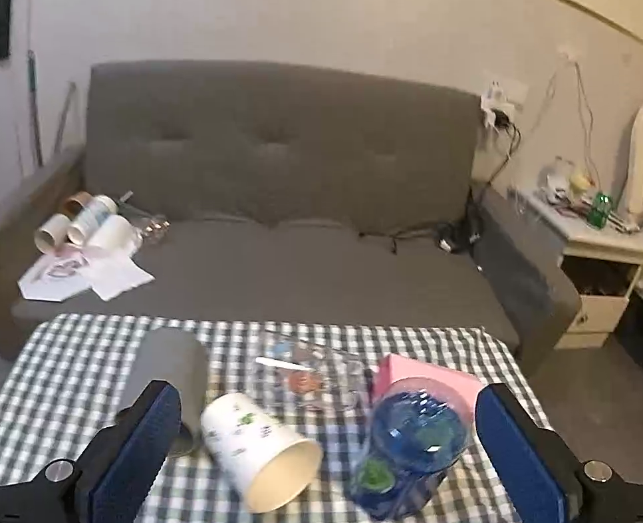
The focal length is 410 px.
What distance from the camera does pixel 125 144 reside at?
1.050 metres

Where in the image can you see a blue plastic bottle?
(407, 445)

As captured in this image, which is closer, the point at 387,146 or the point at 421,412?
the point at 421,412

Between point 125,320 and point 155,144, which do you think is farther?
point 155,144

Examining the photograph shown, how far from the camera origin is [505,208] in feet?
3.649

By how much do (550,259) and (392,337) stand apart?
0.647 meters

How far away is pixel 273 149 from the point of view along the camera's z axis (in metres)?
1.095

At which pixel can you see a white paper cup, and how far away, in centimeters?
(262, 448), 26.0 centimeters

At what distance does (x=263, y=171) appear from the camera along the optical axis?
111.1 cm

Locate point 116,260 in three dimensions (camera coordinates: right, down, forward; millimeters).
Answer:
(-492, -5, 897)

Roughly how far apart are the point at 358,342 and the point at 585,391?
109.7cm

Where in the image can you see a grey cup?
(170, 372)

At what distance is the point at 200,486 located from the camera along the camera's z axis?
0.937 ft

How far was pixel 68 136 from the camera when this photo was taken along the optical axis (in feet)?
3.699

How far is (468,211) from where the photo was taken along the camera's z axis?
1197mm

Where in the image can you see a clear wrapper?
(310,372)

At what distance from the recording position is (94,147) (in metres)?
1.043

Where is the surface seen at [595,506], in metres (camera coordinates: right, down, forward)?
(0.053, 0.047, 0.055)

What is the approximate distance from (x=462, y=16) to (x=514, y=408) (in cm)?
129.3

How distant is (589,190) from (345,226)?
0.943 meters

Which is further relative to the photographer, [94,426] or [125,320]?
[125,320]
